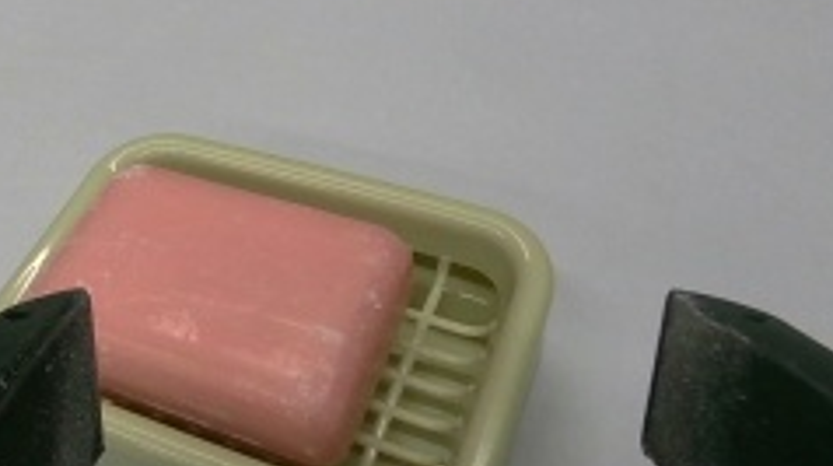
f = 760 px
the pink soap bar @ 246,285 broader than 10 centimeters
no

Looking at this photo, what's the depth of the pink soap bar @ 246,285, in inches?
about 6.3 inches

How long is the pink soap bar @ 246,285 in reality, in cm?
about 7.6 centimeters

